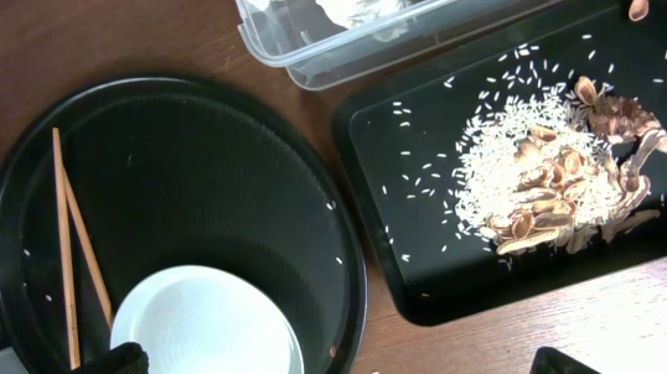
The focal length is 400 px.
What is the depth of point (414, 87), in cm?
31.7
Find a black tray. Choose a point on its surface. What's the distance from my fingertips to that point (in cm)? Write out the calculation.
Where the fingertips would meet: pixel (335, 366), depth ≈ 9.5 cm
Black tray: pixel (454, 282), depth ≈ 33.7 cm
Forward = object depth − fingertip depth = 33.7 − 9.5 = 24.2 cm
Right of the fingertips ≈ 9.9 cm
Down from the fingertips ≈ 1.9 cm
Total distance = √(forward² + right² + down²) = √(24.2² + 9.9² + 1.9²) = 26.2 cm
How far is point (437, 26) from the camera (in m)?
0.30
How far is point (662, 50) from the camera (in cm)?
28.9
